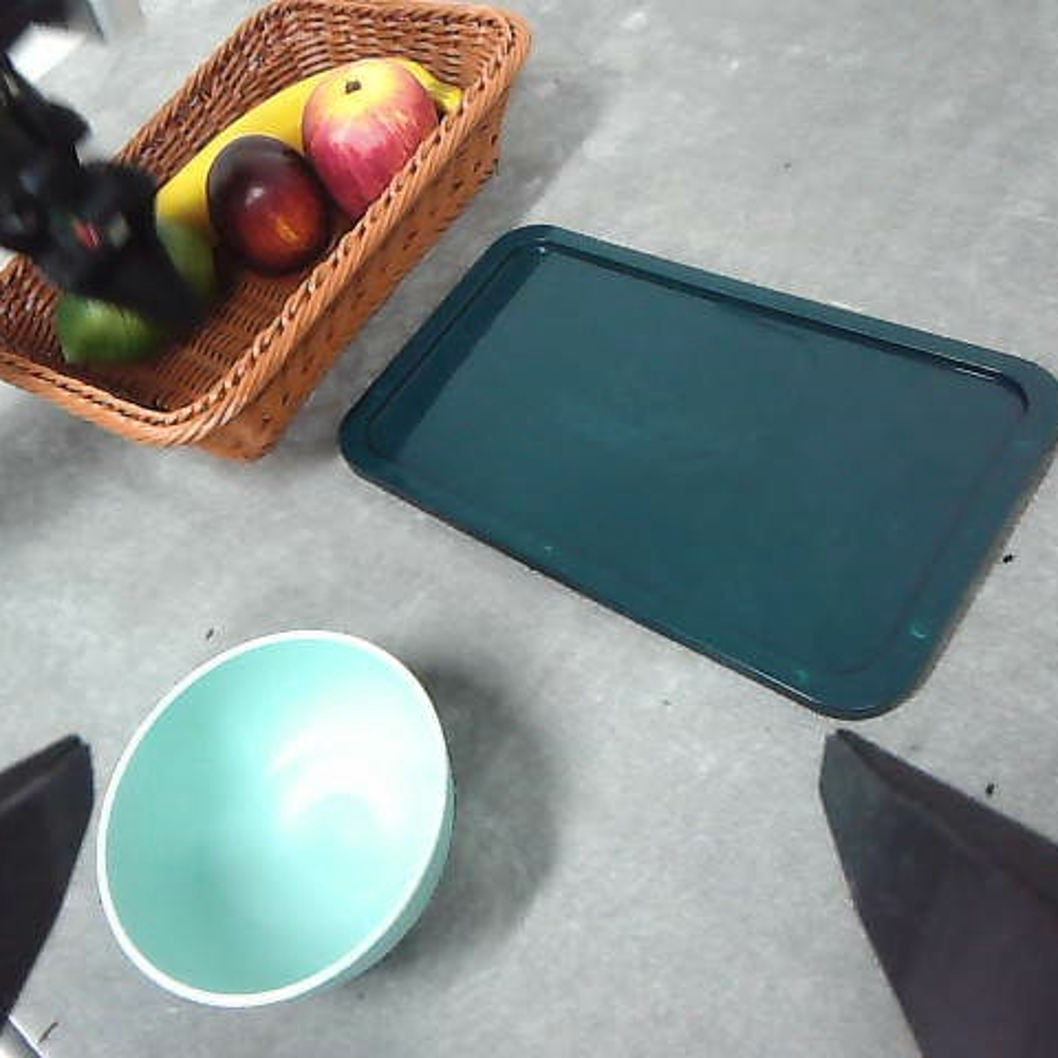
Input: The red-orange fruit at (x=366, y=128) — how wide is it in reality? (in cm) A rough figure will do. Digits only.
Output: 7
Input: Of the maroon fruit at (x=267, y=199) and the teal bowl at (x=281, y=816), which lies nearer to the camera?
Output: teal bowl
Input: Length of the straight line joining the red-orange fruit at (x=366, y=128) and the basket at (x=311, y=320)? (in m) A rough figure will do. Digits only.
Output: 0.11
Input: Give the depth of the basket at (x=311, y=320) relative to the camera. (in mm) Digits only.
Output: 436
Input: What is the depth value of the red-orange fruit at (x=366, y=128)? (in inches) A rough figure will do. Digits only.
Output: 19
